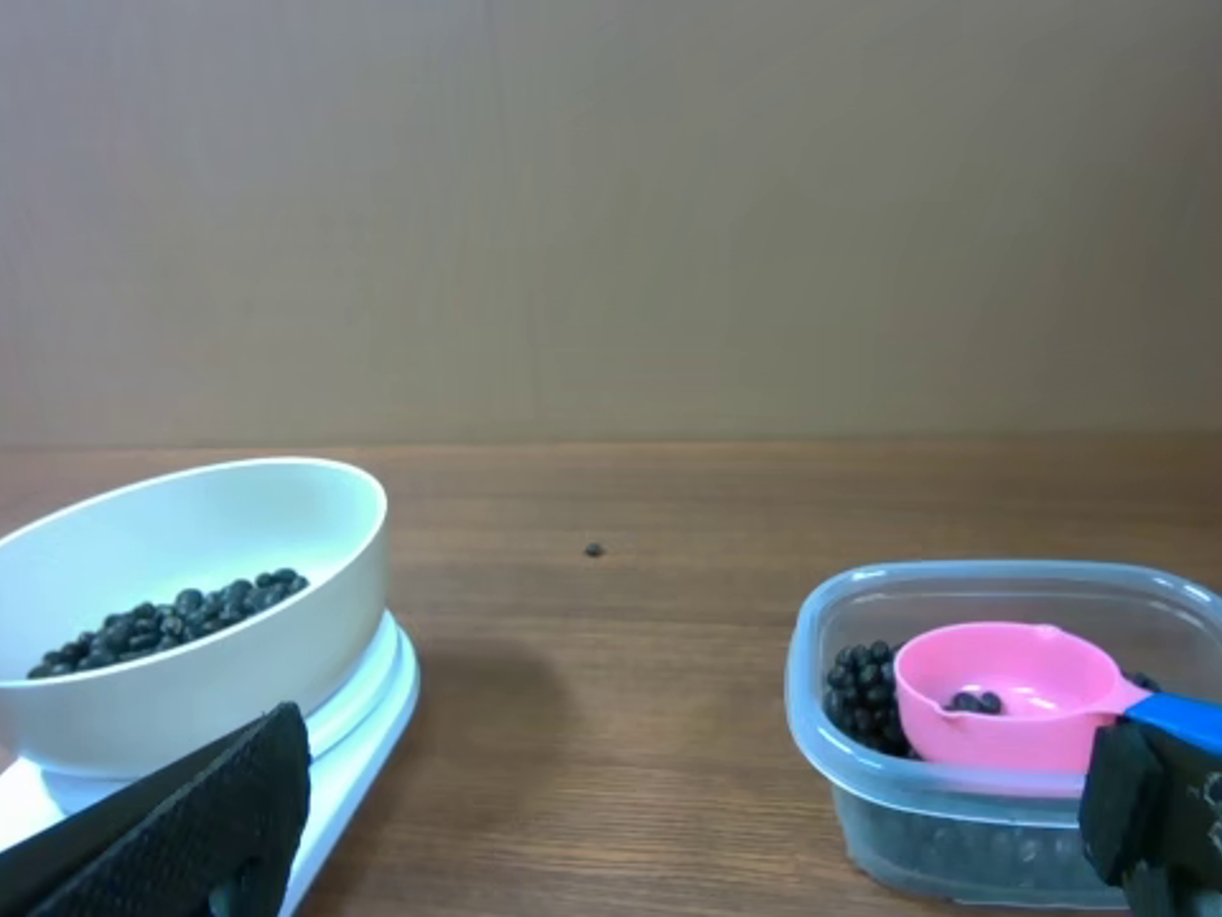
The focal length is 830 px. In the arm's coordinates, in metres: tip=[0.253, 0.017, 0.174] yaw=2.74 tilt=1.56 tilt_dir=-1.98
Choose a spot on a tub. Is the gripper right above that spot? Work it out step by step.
Tub: pixel (1050, 790)
Going straight down, the gripper lands: below the picture
Offset right in the picture: about 0.087 m
Offset up in the picture: about 0.097 m
Picture right, in the arm's axes = (cos(yaw), sin(yaw)) = (cos(2.74), sin(2.74)) = (-0.920, 0.391)
Picture up, in the arm's axes = (-sin(yaw), cos(yaw)) = (-0.391, -0.920)
Move = offset right * picture right + offset up * picture up = 0.087 * (-0.920, 0.391) + 0.097 * (-0.391, -0.920) = (-0.118, -0.055) m
Target = tip + move = (0.253, 0.017) + (-0.118, -0.055) = (0.135, -0.038) m
Distance to move = sqrt((-0.118)^2 + (-0.055)^2) = 0.130 m
Lined up (within 0.02 m)? 0.130 >= 0.02, so no
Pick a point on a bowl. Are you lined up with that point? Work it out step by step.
Bowl: pixel (159, 612)
Going straight down, the gripper lands: below the picture
Offset right in the picture: about -0.255 m
Offset up in the picture: about 0.230 m
Picture right, in the arm's axes = (cos(yaw), sin(yaw)) = (cos(2.74), sin(2.74)) = (-0.920, 0.391)
Picture up, in the arm's axes = (-sin(yaw), cos(yaw)) = (-0.391, -0.920)
Move = offset right * picture right + offset up * picture up = -0.255 * (-0.920, 0.391) + 0.230 * (-0.391, -0.920) = (0.145, -0.311) m
Target = tip + move = (0.253, 0.017) + (0.145, -0.311) = (0.398, -0.294) m
Distance to move = sqrt(0.145^2 + (-0.311)^2) = 0.343 m
Lined up (within 0.02 m)? 0.343 >= 0.02, so no
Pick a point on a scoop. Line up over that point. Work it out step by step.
Scoop: pixel (1011, 696)
Going straight down, the gripper lands: below the picture
Offset right in the picture: about 0.103 m
Offset up in the picture: about 0.169 m
Picture right, in the arm's axes = (cos(yaw), sin(yaw)) = (cos(2.74), sin(2.74)) = (-0.920, 0.391)
Picture up, in the arm's axes = (-sin(yaw), cos(yaw)) = (-0.391, -0.920)
Move = offset right * picture right + offset up * picture up = 0.103 * (-0.920, 0.391) + 0.169 * (-0.391, -0.920) = (-0.161, -0.115) m
Target = tip + move = (0.253, 0.017) + (-0.161, -0.115) = (0.092, -0.098) m
Distance to move = sqrt((-0.161)^2 + (-0.115)^2) = 0.198 m
Lined up to begin with (within 0.02 m)? 0.198 >= 0.02, so no
